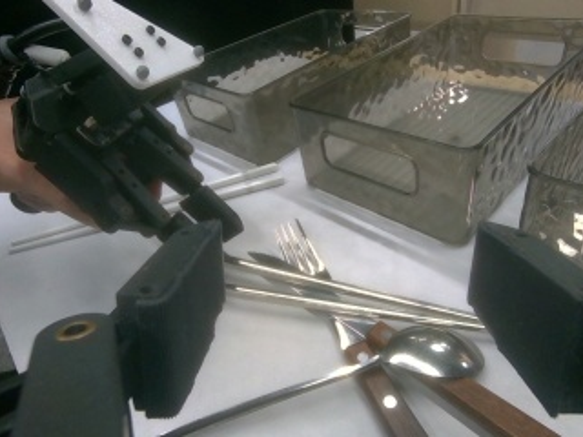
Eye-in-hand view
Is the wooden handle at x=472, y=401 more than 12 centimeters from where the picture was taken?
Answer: yes
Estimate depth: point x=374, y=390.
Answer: 18.6 centimeters
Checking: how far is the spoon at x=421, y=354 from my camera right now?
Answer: 19.3 centimeters
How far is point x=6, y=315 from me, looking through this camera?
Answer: 29.2 centimeters
